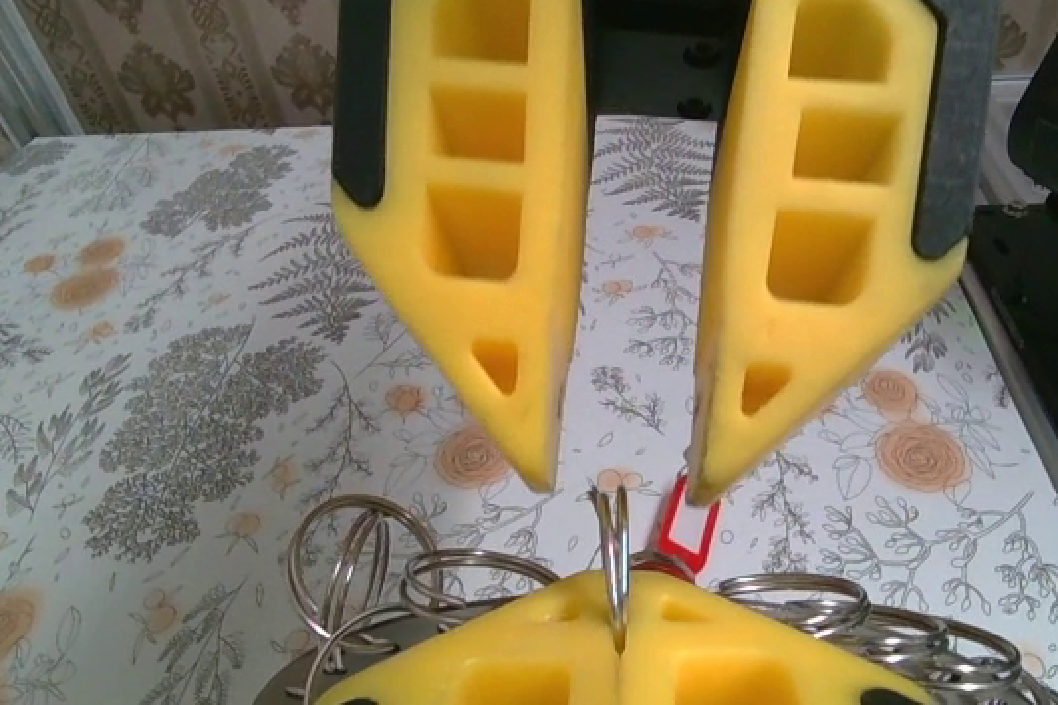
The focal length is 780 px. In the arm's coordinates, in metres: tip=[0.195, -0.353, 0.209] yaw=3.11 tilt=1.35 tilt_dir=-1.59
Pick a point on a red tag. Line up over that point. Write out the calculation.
Red tag: pixel (685, 527)
Where the gripper would land: below the picture
Gap right in the picture: about 0.014 m
Gap up in the picture: about 0.146 m
Picture right, in the arm's axes = (cos(yaw), sin(yaw)) = (cos(3.11), sin(3.11)) = (-1.000, 0.032)
Picture up, in the arm's axes = (-sin(yaw), cos(yaw)) = (-0.032, -1.000)
Move = gap right * picture right + gap up * picture up = 0.014 * (-1.000, 0.032) + 0.146 * (-0.032, -1.000) = (-0.019, -0.146) m
New position = tip + move = (0.195, -0.353) + (-0.019, -0.146) = (0.176, -0.499) m
Length of the move = sqrt((-0.019)^2 + (-0.146)^2) = 0.147 m
Lined up to begin with (within 0.02 m)? 0.147 >= 0.02, so no
